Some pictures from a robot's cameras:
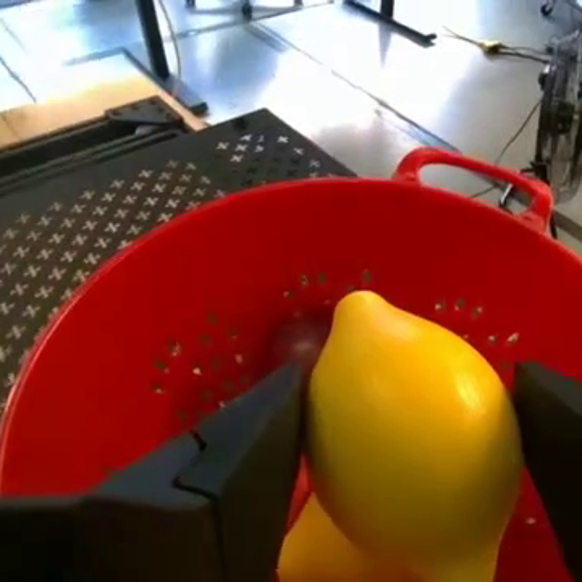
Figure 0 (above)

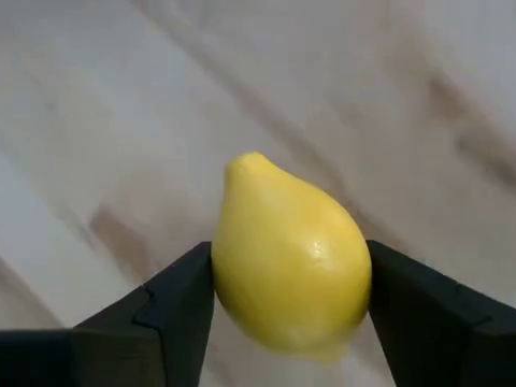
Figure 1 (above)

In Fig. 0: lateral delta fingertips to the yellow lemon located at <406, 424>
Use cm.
left 0.4 cm
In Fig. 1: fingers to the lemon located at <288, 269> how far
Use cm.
about 2.6 cm
